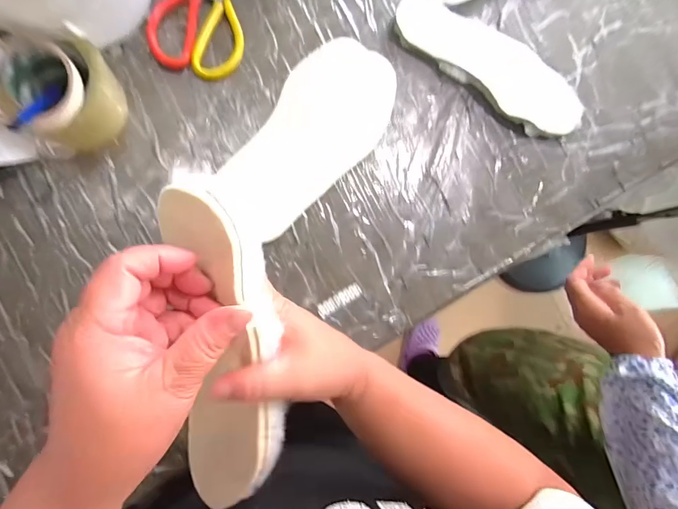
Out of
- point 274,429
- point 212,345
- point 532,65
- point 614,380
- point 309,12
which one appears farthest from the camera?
point 532,65

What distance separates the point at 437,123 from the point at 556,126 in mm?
160

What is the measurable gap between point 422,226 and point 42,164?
441 mm

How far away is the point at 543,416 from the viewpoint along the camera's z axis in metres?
0.592

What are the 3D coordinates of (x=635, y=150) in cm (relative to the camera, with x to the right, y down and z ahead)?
(40.8, -14.4, 55.5)

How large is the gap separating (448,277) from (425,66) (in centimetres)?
27.5

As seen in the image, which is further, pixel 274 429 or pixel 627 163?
pixel 627 163

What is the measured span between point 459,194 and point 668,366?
0.276m

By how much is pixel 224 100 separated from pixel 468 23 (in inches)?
13.53

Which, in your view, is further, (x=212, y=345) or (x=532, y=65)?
(x=532, y=65)

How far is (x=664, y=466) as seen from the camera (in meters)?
0.371

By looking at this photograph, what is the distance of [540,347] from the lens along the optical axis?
0.712 metres

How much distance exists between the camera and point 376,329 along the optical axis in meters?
0.459

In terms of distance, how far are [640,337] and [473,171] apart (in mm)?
257

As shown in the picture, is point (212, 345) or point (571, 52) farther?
point (571, 52)

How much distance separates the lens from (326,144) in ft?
1.554

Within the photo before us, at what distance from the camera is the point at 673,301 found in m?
1.674

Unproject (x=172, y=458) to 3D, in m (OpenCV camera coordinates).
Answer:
(-0.183, 0.223, 0.404)

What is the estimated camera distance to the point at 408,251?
18.96 inches

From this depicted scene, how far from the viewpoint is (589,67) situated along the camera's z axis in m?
0.553

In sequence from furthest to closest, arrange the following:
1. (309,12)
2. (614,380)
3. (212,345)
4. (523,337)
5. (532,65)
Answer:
(523,337) > (532,65) > (309,12) > (614,380) > (212,345)

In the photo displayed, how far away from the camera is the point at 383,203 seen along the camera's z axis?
48.1 centimetres

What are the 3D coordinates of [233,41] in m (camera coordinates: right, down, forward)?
(-0.127, -0.256, 0.455)
